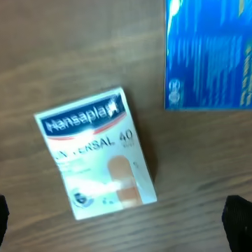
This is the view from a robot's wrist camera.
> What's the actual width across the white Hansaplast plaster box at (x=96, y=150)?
Roughly 7.4 centimeters
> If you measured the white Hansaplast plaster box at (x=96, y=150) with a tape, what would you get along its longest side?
Roughly 10.6 centimeters
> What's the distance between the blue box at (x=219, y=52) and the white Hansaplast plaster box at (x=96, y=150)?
Roughly 12.4 centimeters
